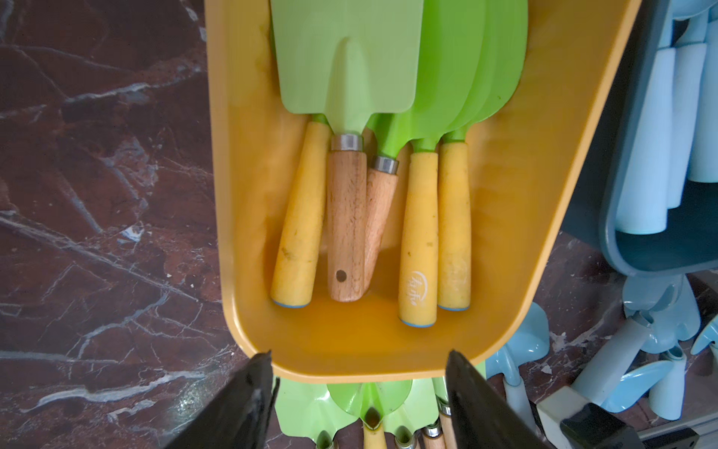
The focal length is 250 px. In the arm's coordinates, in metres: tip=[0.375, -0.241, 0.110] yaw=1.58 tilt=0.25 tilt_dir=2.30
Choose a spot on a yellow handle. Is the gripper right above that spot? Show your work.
Yellow handle: at (297, 254)
Where the gripper would land: (340, 289)
Error right in the image ≈ -0.023 m
Error up in the image ≈ 0.018 m
Image right, in the arm's axes = (cos(yaw), sin(yaw)) = (cos(1.58), sin(1.58)) = (-0.009, 1.000)
Image up, in the arm's axes = (-sin(yaw), cos(yaw)) = (-1.000, -0.009)
Move = error right · image right + error up · image up = -0.023 · (-0.009, 1.000) + 0.018 · (-1.000, -0.009) = (-0.018, -0.023) m
Target = tip + move = (0.375, -0.241) + (-0.018, -0.023) = (0.357, -0.264) m
Length of the move = √((-0.018)² + (-0.023)²) = 0.029 m
Lined up (within 0.02 m)? 0.029 ≥ 0.02, so no
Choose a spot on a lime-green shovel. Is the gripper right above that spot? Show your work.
Lime-green shovel: at (347, 44)
Where the gripper would land: (340, 289)
Error right in the image ≈ 0.008 m
Error up in the image ≈ 0.118 m
Image right, in the arm's axes = (cos(yaw), sin(yaw)) = (cos(1.58), sin(1.58)) = (-0.009, 1.000)
Image up, in the arm's axes = (-sin(yaw), cos(yaw)) = (-1.000, -0.009)
Move = error right · image right + error up · image up = 0.008 · (-0.009, 1.000) + 0.118 · (-1.000, -0.009) = (-0.118, 0.007) m
Target = tip + move = (0.375, -0.241) + (-0.118, 0.007) = (0.257, -0.234) m
Length of the move = √((-0.118)² + 0.007²) = 0.118 m
Lined up (within 0.02 m)? 0.118 ≥ 0.02, so no
